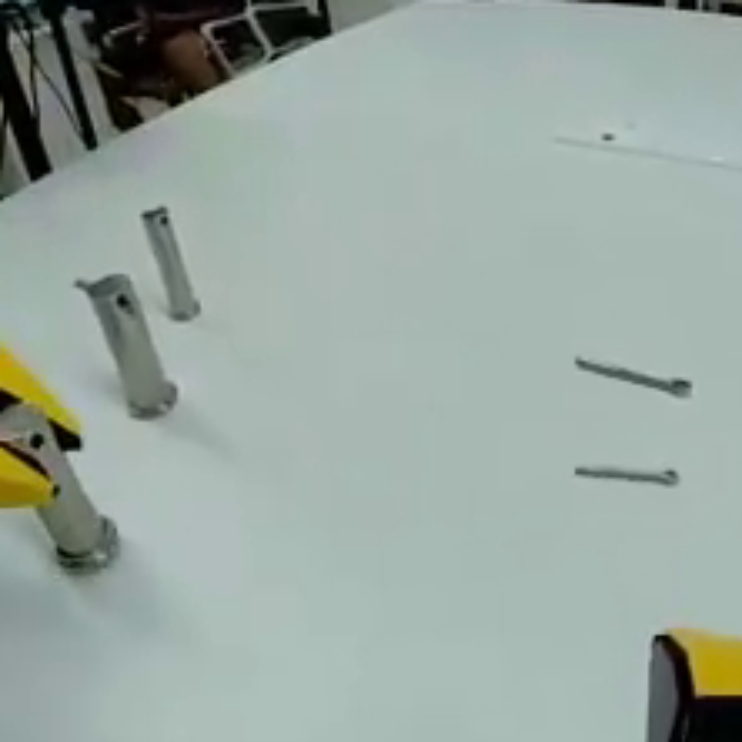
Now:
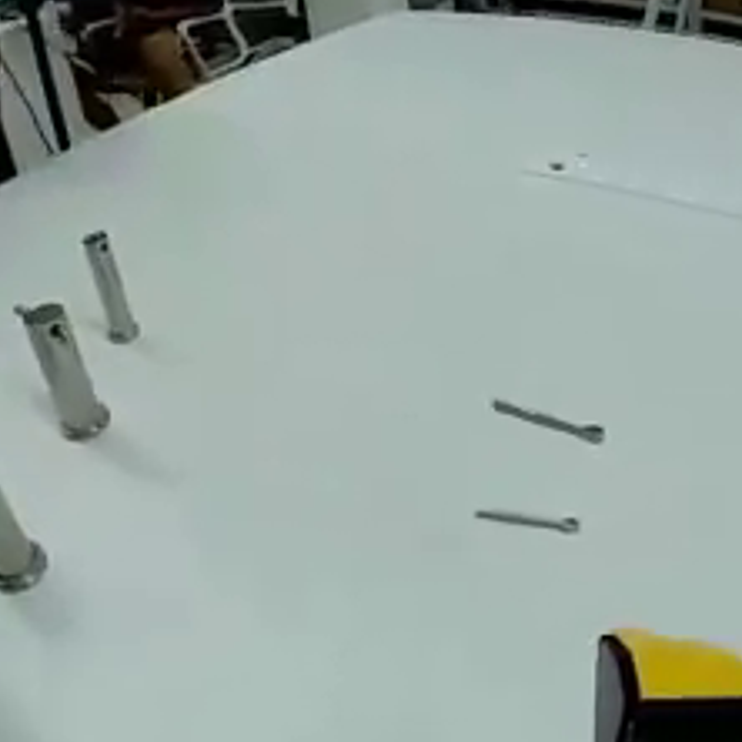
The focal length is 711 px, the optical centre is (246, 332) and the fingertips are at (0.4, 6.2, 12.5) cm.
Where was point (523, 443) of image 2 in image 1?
[613, 398]
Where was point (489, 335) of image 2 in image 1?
[556, 304]
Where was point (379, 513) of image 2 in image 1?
[471, 475]
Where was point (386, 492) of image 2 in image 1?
[476, 455]
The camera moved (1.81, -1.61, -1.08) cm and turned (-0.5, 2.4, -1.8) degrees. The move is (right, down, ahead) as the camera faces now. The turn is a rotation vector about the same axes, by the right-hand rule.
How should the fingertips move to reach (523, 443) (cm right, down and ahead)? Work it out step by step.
Same point in image 1: (613, 398)
Lens distortion: too large to triangulate
Depth by eye ~ 27.7 cm
Right of the camera ~ 11.5 cm
Down from the camera ~ 4.6 cm
From the fingertips = (right, down, depth) - fingertips = (11.5, 4.6, 27.7) - (0.4, 6.2, 12.5) = (11.1, -1.6, 15.2) cm
Would closing now pinch that exact spot? no
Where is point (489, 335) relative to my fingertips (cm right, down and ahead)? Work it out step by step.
Same point in image 1: (556, 304)
Lens distortion: too large to triangulate
Depth by eye ~ 34.1 cm
Right of the camera ~ 12.1 cm
Down from the camera ~ 0.2 cm
From the fingertips = (right, down, depth) - fingertips = (12.1, 0.2, 34.1) - (0.4, 6.2, 12.5) = (11.7, -6.0, 21.6) cm
Would closing now pinch that exact spot? no
